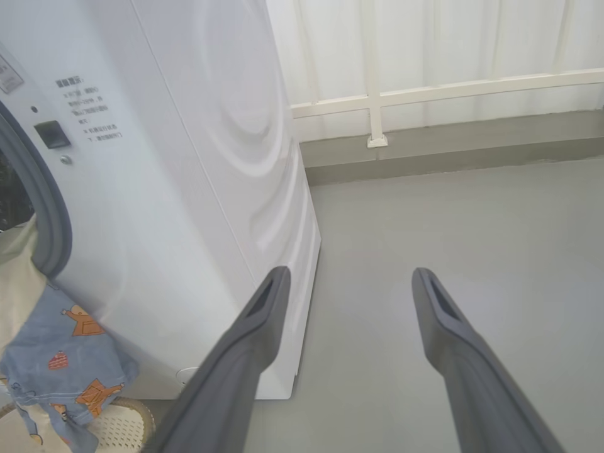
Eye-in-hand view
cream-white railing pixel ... [505, 82]
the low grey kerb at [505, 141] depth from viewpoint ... 97.1 centimeters
